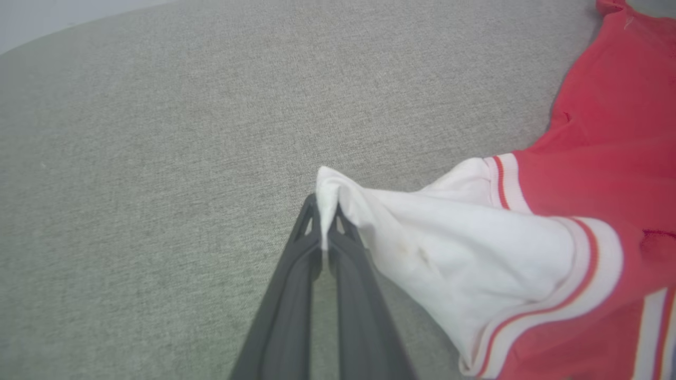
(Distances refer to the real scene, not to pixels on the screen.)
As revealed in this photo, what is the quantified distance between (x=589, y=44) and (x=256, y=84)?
0.929 feet

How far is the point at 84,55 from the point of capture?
24.6 centimetres

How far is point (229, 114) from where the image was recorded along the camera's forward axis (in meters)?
0.18

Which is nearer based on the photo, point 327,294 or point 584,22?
point 327,294

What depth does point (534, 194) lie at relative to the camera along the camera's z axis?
13.5cm

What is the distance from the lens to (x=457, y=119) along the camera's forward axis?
0.575 feet

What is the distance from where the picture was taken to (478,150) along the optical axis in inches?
6.45

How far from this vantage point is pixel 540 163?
144 millimetres

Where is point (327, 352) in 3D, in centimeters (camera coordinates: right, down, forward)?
(-0.5, 7.9, 11.8)

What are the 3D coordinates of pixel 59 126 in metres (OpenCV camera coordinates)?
(-0.217, -0.043, 0.190)

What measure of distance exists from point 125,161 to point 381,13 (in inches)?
9.81

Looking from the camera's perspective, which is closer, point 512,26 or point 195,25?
point 512,26

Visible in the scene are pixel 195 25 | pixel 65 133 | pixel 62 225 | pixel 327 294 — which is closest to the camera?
pixel 327 294

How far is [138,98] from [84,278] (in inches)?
5.40

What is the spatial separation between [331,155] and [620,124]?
0.19 m

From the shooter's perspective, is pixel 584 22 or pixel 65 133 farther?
pixel 584 22

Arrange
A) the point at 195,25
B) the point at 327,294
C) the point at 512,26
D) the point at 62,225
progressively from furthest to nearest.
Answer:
1. the point at 195,25
2. the point at 512,26
3. the point at 62,225
4. the point at 327,294

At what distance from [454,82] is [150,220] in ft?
0.73

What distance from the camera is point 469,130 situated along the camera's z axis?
0.17 m

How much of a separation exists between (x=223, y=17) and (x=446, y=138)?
0.26m

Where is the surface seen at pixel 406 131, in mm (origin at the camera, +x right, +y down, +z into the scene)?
(45, -33, 172)

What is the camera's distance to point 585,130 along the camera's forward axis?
164mm

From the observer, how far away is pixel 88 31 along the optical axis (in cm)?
28.0
